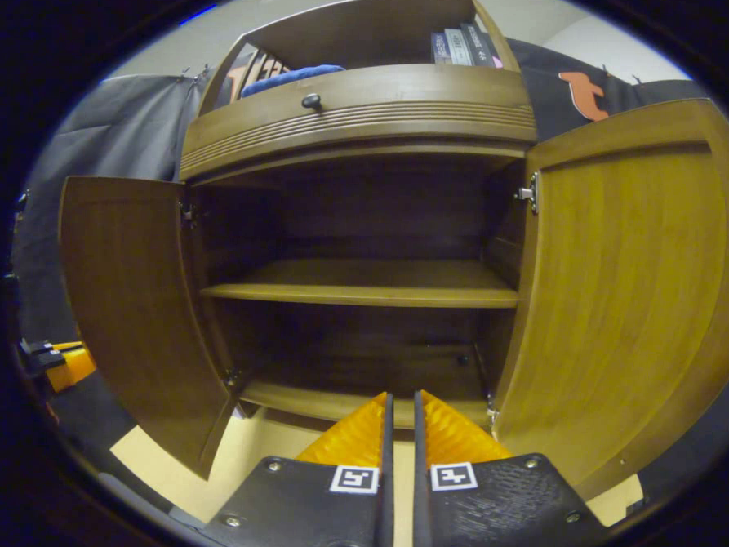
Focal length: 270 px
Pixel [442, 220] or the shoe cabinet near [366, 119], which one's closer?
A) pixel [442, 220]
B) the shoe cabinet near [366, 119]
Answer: B
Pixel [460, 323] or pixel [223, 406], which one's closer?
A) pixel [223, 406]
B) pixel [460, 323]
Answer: A
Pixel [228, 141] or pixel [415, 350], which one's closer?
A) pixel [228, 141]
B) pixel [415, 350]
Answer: A
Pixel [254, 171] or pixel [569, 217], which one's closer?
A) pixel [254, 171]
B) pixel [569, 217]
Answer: B
